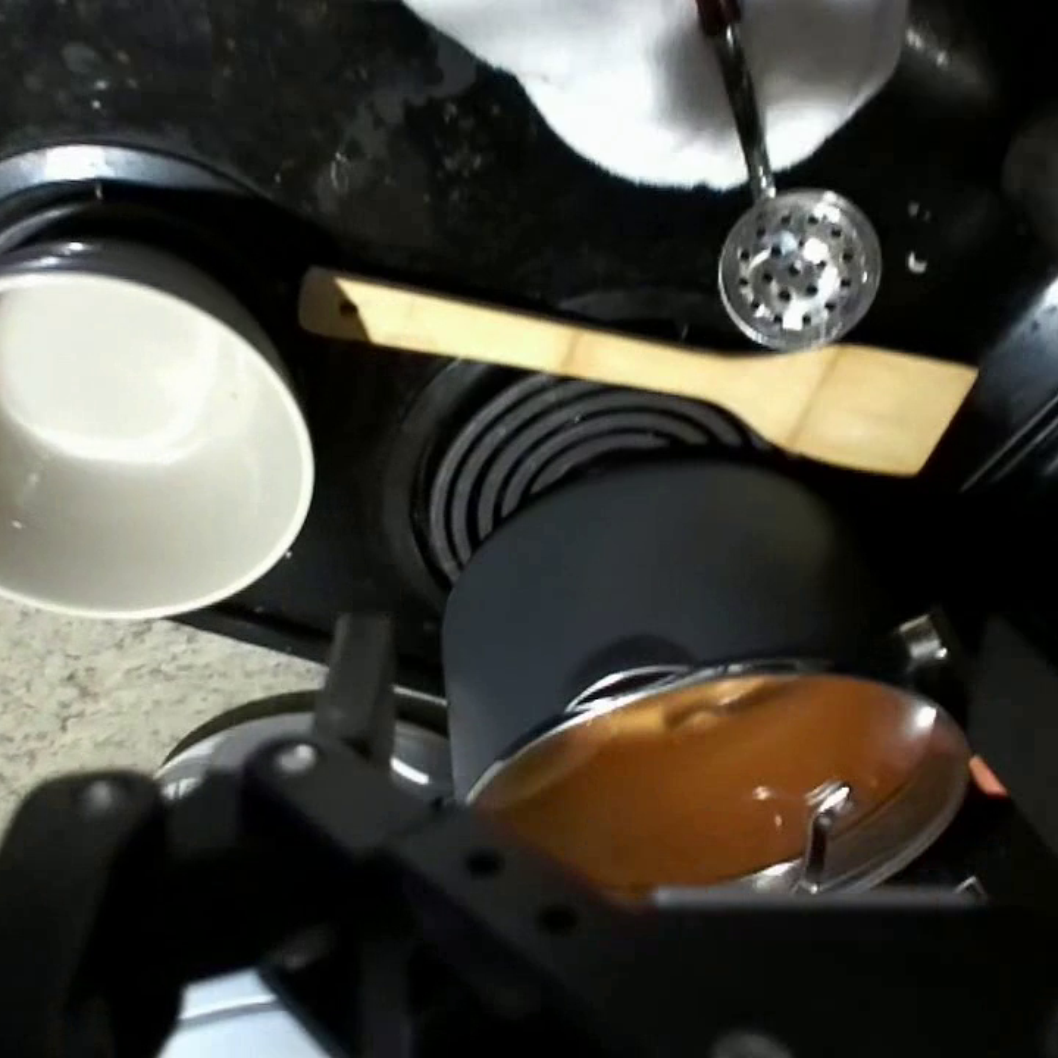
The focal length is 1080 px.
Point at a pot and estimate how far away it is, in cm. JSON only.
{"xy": [661, 573], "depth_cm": 43.5}
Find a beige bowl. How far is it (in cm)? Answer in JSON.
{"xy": [88, 443], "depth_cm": 46.9}
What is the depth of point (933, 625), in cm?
44.9
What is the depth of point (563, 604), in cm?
44.8
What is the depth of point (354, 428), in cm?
50.1
